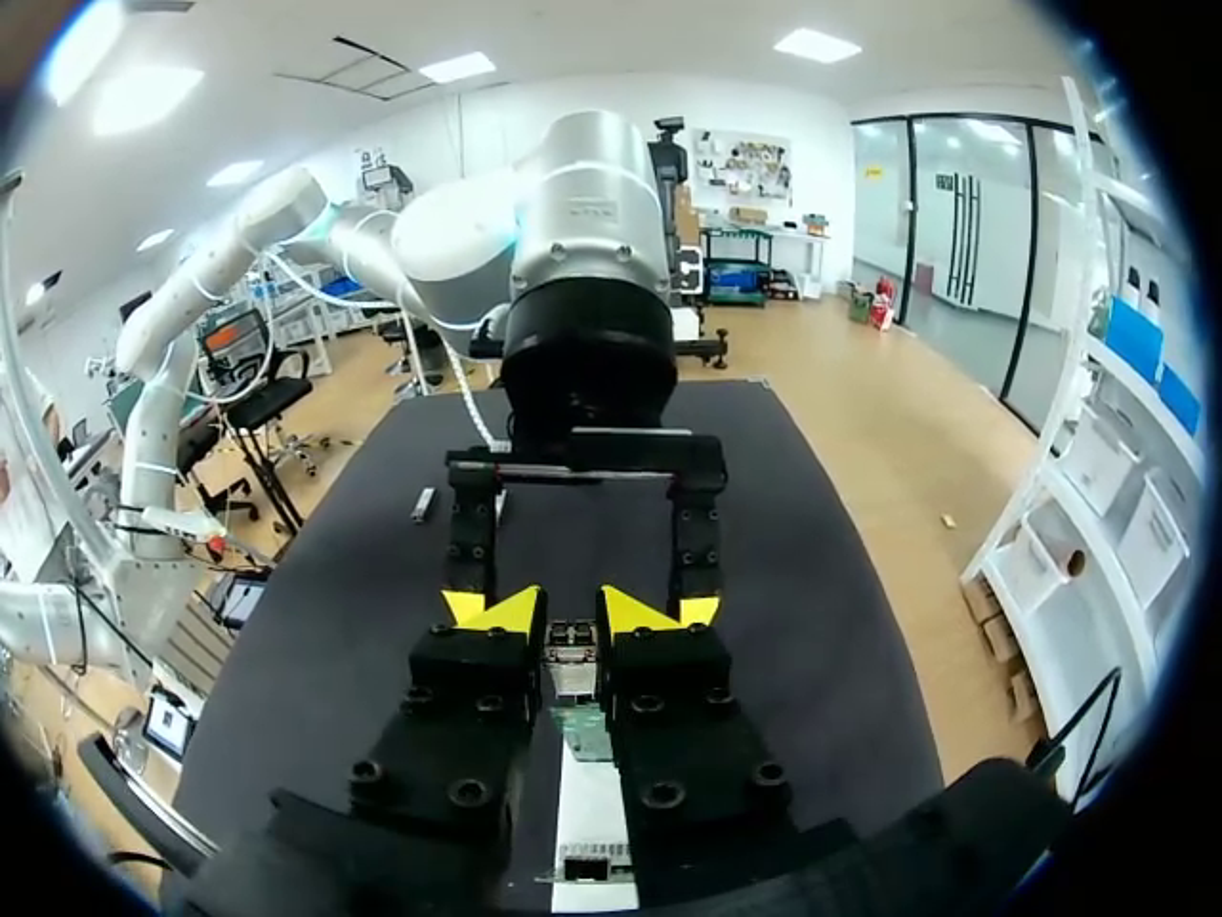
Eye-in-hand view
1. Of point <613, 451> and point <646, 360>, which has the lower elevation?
point <613, 451>
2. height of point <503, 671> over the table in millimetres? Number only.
231
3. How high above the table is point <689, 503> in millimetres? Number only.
183
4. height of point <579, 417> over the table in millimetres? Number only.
219
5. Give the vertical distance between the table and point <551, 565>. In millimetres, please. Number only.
0
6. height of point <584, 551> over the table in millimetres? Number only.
0
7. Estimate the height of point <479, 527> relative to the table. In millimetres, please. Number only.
180
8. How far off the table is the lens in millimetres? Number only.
309
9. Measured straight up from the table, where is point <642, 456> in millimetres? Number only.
203
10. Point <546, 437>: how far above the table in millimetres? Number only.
208
